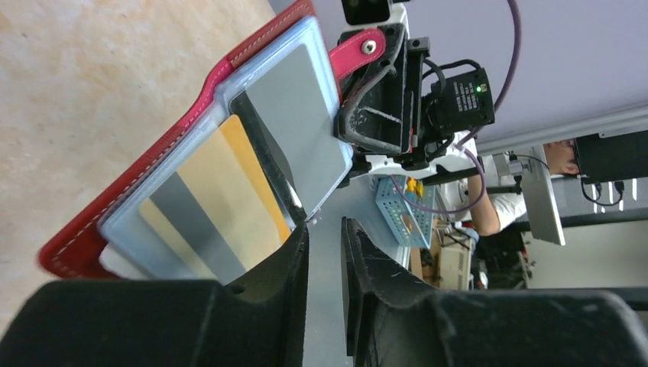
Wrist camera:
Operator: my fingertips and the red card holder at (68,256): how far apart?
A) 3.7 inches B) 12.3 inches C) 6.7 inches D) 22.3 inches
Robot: A)
